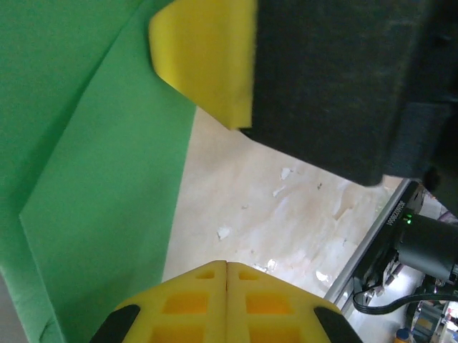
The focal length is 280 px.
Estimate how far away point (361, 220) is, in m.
0.255
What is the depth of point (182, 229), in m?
0.108
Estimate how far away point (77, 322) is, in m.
0.087
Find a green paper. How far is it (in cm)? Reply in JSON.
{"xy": [97, 212], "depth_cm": 8.4}
